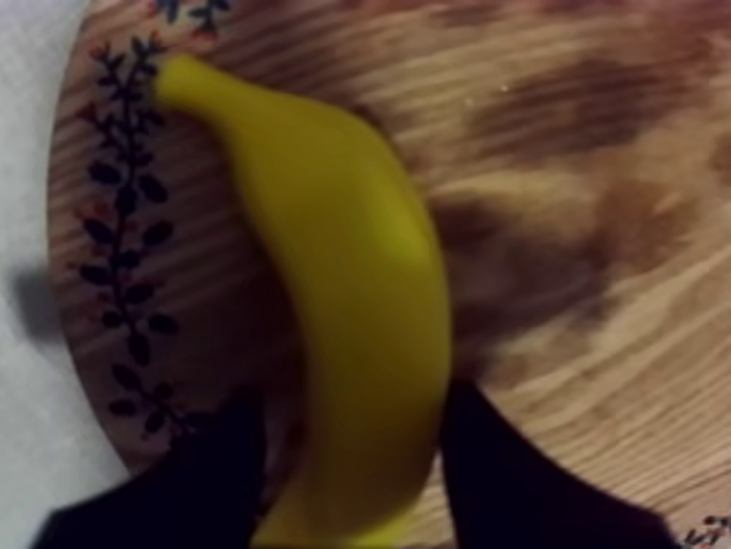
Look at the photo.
<question>Distance from camera: which is greater, the board seen at (629, 177) or the banana seen at (350, 263)?</question>
<answer>the board</answer>
<question>What distance is pixel (320, 140) from the camera at, in millimetres?</question>
<answer>about 100 mm</answer>
<question>Please give distance of the banana seen at (350, 263) from pixel (171, 67). Measure in millimetres.</question>
<answer>about 56 mm</answer>
<question>If I'm looking through this camera, how far away is pixel (485, 279), in millimetres?</question>
<answer>about 142 mm</answer>
<question>Estimate depth: pixel (528, 238). Measure in millimetres.</question>
<answer>about 139 mm</answer>
<question>Tell me the distance from the viewpoint to pixel (164, 228). Measure in millimetres.</question>
<answer>about 122 mm</answer>
<question>Can you tell how much farther the camera is from pixel (89, 482) than from pixel (171, 67), in millimetres?</question>
<answer>about 49 mm</answer>
<question>Is pixel (413, 48) less than 230 mm from the camera?</question>
<answer>yes</answer>
